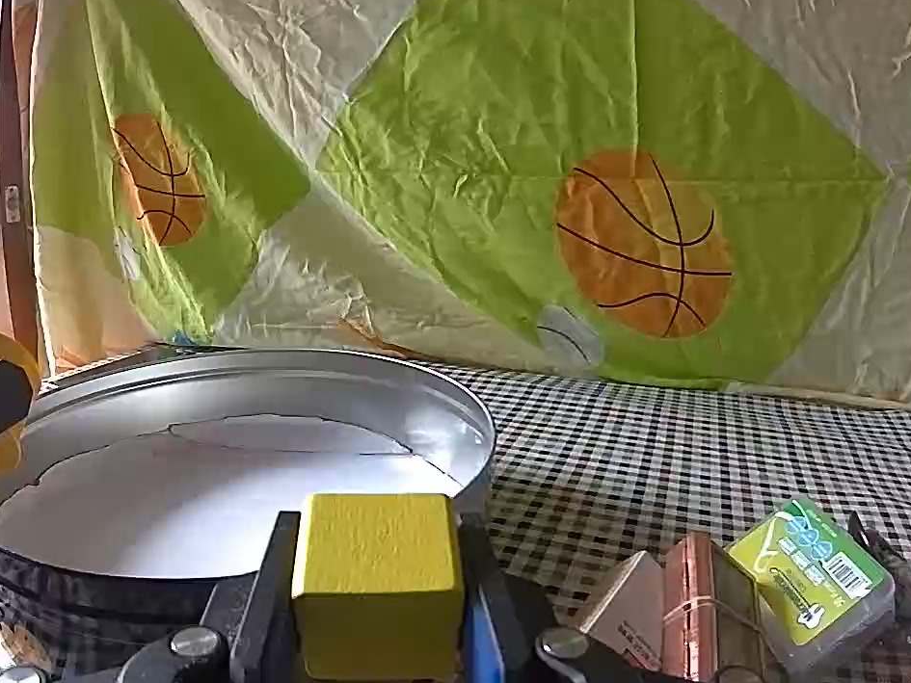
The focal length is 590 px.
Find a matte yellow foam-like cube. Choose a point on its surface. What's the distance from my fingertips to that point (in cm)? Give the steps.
Where the fingertips would meet: at (379, 539), depth ≈ 12.9 cm
Matte yellow foam-like cube: at (375, 571), depth ≈ 9.3 cm
Ahead = object depth − fingertip depth = 9.3 − 12.9 = -3.6 cm
Right of the fingertips ≈ -0.1 cm
Down from the fingertips ≈ -0.5 cm
Straight-line distance = √(ahead² + right² + down²) = √((-3.6)² + (-0.1)² + (-0.5)²) = 3.6 cm
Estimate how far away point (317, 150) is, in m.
0.55
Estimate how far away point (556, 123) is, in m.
0.45
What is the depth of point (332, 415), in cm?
40.3
